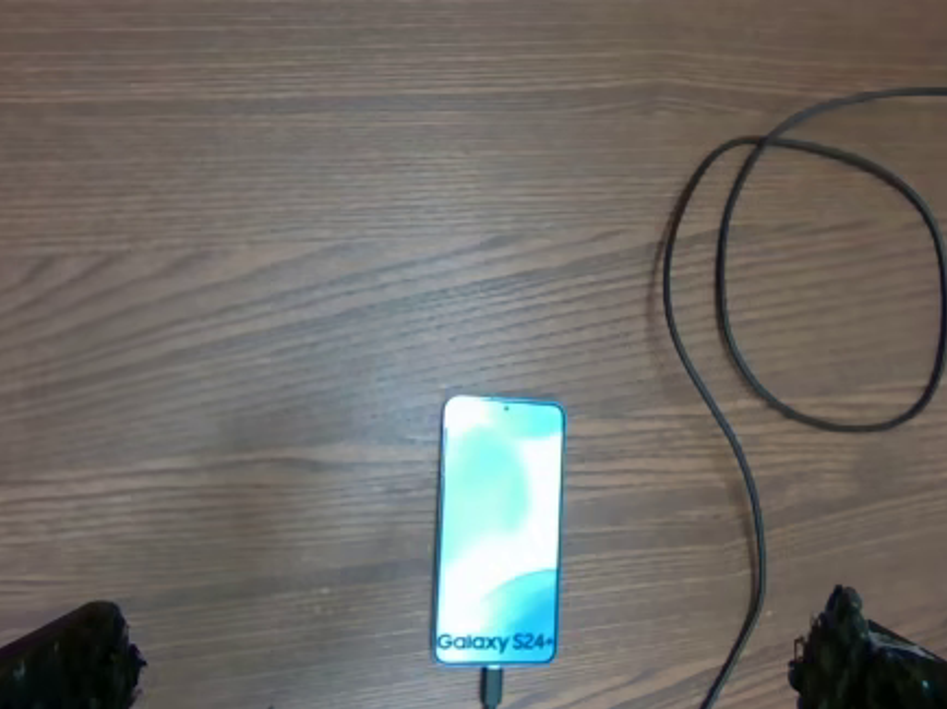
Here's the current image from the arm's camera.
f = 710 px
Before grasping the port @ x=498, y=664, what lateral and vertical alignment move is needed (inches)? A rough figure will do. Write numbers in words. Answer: right: zero inches, down: ten inches
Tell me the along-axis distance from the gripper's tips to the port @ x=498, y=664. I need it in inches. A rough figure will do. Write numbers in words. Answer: nine inches
